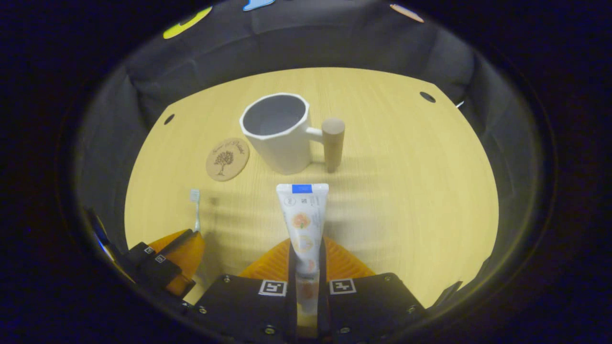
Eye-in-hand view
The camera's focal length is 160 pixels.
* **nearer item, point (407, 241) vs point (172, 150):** point (407, 241)
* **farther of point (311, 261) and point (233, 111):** point (233, 111)
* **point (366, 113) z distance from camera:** 0.275 m
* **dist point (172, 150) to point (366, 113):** 0.466 m
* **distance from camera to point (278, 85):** 0.336 m
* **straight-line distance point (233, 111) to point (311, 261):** 0.377 m
